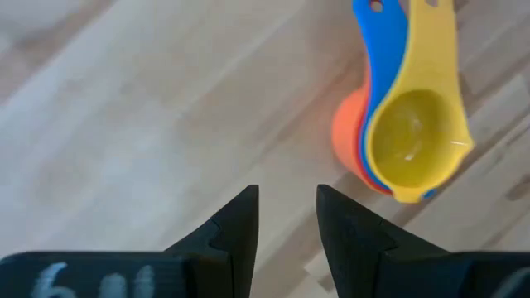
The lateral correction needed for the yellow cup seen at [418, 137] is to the right.
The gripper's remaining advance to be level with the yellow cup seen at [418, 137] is 99 millimetres.
